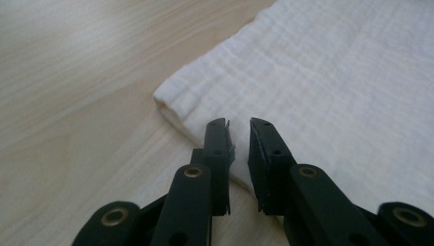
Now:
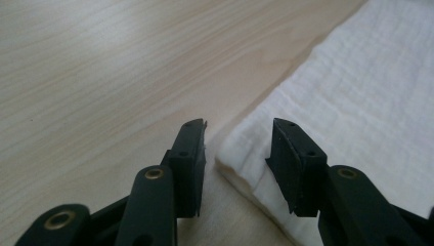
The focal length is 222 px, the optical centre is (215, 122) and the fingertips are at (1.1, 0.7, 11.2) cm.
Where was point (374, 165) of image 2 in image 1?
[301, 105]
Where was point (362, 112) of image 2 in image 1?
[297, 64]
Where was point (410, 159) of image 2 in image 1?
[334, 101]
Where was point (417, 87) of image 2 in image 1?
[351, 47]
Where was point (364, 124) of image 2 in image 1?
[297, 73]
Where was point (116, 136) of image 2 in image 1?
[67, 109]
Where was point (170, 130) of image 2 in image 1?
[121, 102]
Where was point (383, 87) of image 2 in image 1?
[319, 45]
